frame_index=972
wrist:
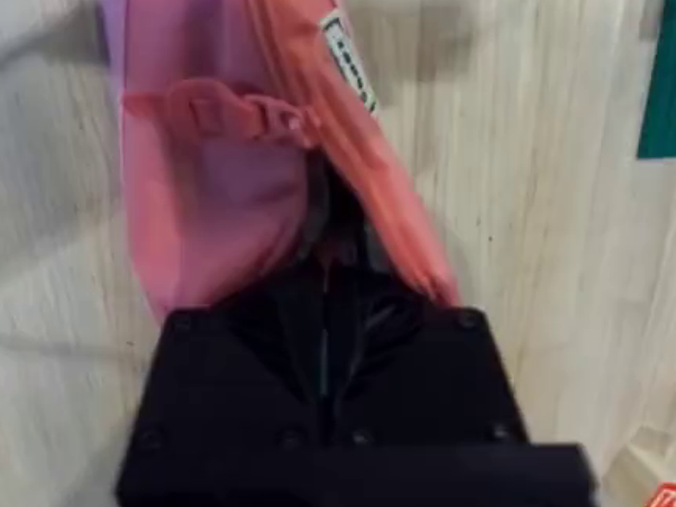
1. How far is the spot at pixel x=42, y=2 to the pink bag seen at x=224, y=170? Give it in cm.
9.2 centimetres
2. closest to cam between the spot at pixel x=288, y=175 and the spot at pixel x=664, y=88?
The spot at pixel x=288, y=175
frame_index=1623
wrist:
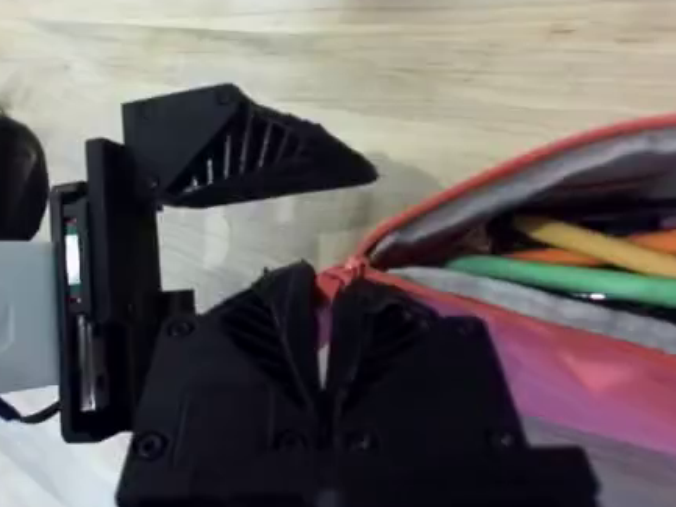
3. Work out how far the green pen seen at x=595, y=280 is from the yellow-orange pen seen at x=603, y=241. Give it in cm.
2.0 centimetres
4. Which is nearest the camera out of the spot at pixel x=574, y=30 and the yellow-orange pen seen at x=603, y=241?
The yellow-orange pen seen at x=603, y=241
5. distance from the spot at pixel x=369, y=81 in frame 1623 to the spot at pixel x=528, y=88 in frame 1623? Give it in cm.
9.4 centimetres
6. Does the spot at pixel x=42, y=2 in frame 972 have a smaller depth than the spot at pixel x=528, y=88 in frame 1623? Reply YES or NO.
YES
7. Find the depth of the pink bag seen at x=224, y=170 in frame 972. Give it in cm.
18.8 centimetres
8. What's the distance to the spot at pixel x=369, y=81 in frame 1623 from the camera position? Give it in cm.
33.9 centimetres
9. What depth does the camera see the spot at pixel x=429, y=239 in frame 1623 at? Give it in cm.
22.0 centimetres
